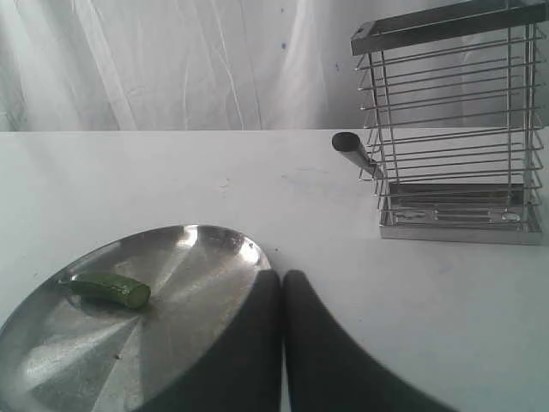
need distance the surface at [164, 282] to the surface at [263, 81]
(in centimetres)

49.0cm

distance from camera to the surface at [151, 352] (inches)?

13.7in

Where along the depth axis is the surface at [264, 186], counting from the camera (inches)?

22.8in

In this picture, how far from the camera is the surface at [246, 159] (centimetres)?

67.6cm

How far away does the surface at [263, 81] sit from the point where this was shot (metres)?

0.802m

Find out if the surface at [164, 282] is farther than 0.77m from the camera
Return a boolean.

False

